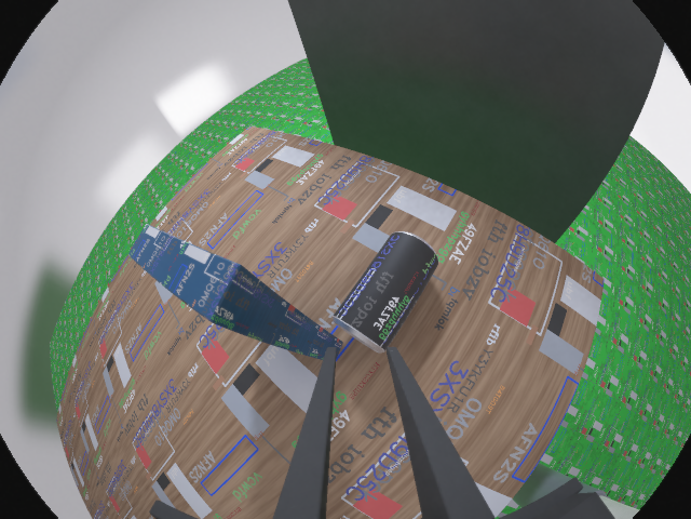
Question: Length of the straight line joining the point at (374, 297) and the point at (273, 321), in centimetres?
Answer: 11.6 cm

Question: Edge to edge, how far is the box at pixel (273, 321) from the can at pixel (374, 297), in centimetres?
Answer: 1.1 cm

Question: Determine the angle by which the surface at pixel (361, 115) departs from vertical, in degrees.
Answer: 0 degrees

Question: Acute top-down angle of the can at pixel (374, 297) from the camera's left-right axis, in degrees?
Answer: 54 degrees

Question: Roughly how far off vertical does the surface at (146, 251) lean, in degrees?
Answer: 90 degrees

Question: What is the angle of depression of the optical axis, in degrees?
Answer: 60 degrees

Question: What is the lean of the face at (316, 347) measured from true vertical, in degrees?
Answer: 0 degrees

